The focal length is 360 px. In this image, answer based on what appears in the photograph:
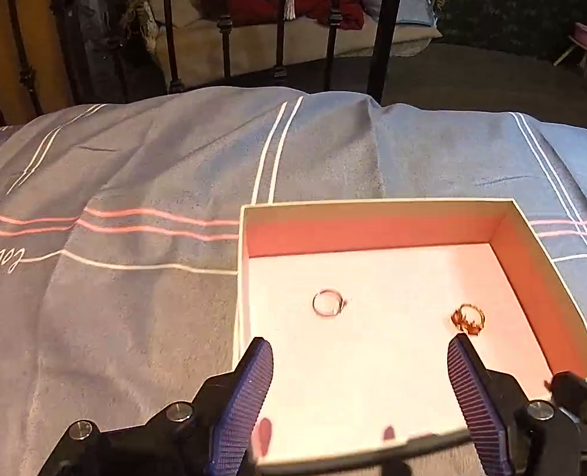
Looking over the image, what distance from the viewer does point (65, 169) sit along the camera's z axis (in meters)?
0.309

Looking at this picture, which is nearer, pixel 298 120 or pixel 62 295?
pixel 62 295

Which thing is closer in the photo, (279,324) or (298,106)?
(279,324)

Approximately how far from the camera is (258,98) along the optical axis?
1.247 ft

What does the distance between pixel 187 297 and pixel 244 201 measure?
9.4cm

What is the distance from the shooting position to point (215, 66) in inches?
42.19

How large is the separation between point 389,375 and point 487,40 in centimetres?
258.6

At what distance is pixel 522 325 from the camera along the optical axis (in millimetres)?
213

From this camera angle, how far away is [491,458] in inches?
2.44

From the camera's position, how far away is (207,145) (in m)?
0.309

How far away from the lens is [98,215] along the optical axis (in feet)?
0.868

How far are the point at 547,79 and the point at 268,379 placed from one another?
263.2 centimetres

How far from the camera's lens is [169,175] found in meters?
0.285

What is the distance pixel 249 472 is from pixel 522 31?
9.400 ft

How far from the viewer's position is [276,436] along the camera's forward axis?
0.574ft

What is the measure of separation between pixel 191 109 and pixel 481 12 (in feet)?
7.753

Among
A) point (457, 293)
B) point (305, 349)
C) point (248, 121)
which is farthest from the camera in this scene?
point (248, 121)

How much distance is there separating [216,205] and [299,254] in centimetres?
8.1

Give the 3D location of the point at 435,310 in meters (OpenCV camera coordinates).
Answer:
(0.094, 0.049, 0.225)

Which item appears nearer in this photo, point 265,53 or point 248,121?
point 248,121

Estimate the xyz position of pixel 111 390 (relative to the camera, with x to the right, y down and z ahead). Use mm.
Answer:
(-110, 85, 178)

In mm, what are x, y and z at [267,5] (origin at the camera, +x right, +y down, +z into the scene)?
(-121, -766, 1023)

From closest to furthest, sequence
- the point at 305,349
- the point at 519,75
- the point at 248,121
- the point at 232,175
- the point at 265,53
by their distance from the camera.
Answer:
1. the point at 305,349
2. the point at 232,175
3. the point at 248,121
4. the point at 265,53
5. the point at 519,75
